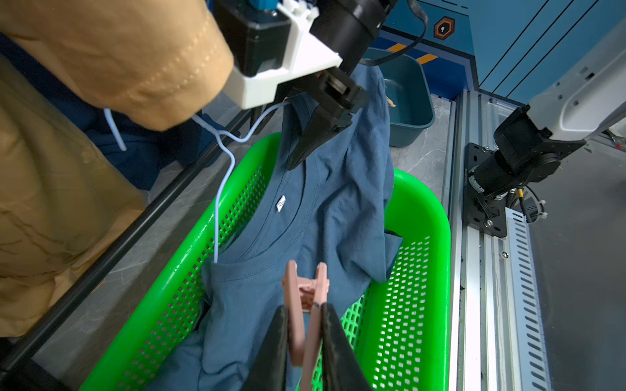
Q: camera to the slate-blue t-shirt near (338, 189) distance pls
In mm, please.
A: The camera is 294 mm from the slate-blue t-shirt near (338, 189).
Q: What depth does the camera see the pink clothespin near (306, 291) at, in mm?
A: Looks like 109 mm.
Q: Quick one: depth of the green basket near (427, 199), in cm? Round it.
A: Close to 28 cm.
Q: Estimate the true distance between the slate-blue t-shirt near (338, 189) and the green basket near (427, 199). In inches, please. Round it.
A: roughly 4 in
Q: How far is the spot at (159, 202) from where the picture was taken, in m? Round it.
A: 0.31 m, roughly.
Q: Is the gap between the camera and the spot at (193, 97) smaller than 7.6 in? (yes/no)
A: Yes
